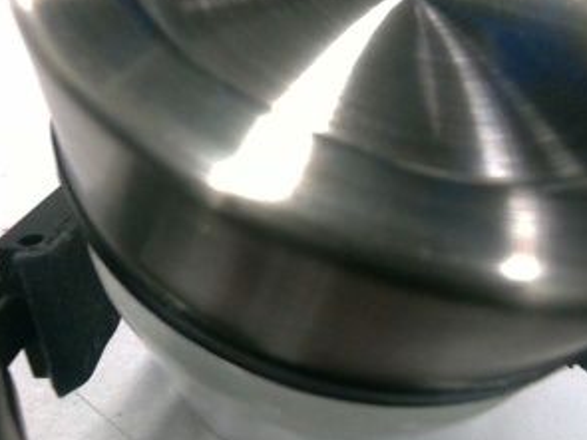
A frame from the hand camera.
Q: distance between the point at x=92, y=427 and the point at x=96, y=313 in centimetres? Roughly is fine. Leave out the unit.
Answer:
5
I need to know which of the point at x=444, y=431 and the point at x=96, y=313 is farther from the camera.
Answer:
point at x=444, y=431
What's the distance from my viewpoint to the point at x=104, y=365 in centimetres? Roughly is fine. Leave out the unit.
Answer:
12
